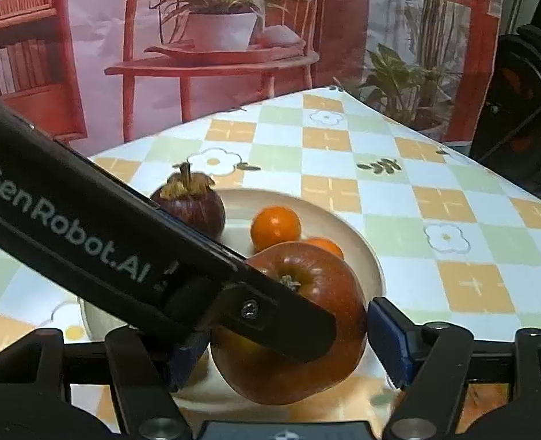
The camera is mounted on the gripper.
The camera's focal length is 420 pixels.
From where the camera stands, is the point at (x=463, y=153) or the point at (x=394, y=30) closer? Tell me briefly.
The point at (x=394, y=30), it seems.
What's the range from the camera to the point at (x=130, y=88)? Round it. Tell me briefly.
It's about 34 inches away.
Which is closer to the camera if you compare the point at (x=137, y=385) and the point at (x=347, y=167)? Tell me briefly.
The point at (x=137, y=385) is the nearer one.
